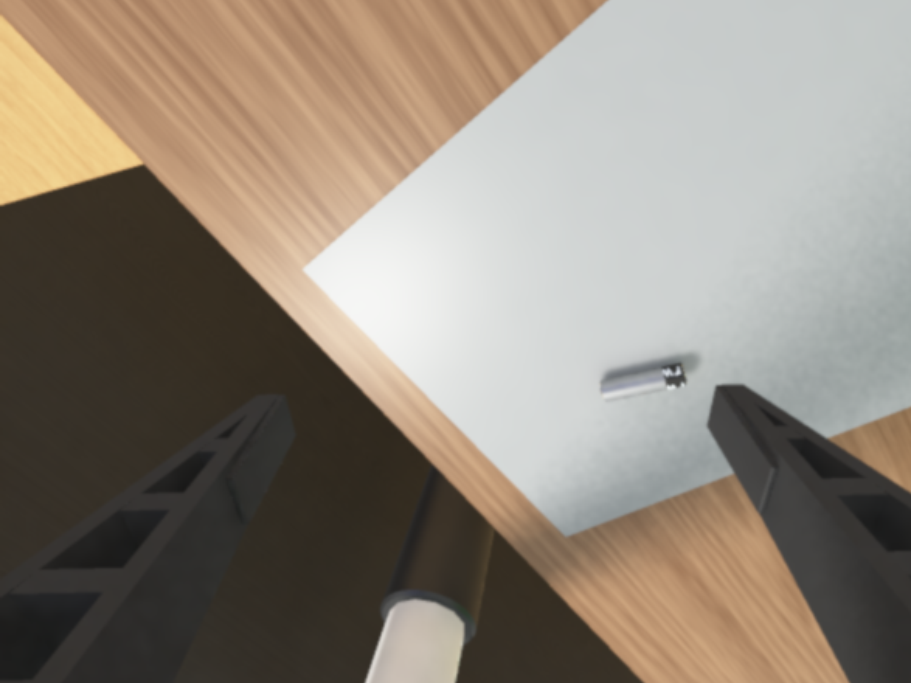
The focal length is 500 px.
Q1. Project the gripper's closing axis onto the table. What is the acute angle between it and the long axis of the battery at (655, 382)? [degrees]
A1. 20 deg

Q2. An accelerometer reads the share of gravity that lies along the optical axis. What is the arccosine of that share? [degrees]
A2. 35 deg

